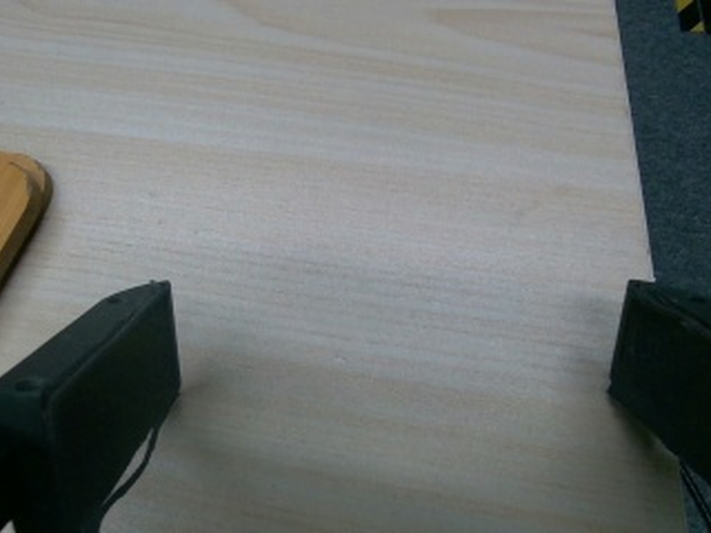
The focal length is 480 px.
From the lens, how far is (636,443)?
0.095m

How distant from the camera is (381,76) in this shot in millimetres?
144

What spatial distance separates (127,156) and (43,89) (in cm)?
4.3

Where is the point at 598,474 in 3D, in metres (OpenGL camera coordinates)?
(0.046, -0.040, -0.092)

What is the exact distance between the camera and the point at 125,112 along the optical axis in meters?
0.140

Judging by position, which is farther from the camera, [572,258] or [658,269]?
[658,269]

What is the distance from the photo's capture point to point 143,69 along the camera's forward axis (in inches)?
5.83

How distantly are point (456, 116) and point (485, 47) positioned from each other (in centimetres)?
3.1

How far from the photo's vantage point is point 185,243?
118 millimetres

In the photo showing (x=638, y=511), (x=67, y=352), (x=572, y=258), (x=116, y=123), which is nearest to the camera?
(x=67, y=352)

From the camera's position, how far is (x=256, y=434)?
0.316 feet

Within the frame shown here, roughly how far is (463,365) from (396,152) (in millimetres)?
60

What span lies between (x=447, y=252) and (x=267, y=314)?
4.5 centimetres

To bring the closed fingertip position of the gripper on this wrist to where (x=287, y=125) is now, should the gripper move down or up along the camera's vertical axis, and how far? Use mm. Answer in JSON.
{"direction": "up", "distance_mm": 46}

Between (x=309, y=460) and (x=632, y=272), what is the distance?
0.084 m

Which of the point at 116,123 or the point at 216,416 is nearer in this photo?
the point at 216,416

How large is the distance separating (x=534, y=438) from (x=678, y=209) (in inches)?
36.49

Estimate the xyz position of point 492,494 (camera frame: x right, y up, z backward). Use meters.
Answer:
(0.026, -0.043, -0.091)

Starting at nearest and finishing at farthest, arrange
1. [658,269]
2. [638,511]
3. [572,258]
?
1. [638,511]
2. [572,258]
3. [658,269]

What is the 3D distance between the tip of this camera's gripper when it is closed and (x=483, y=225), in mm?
29

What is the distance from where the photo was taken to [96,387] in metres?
0.062

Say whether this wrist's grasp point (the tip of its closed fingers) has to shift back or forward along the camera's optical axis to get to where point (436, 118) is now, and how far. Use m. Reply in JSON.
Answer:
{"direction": "forward", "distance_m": 0.023}

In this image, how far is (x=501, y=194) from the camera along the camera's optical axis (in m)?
0.123

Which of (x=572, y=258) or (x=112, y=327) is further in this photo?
(x=572, y=258)

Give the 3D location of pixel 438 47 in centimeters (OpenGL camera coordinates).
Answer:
(2.6, 6.8, -15.0)

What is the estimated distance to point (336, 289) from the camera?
4.37 inches

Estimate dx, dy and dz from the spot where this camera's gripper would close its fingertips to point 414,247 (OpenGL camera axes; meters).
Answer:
(0.006, 0.011, -0.004)
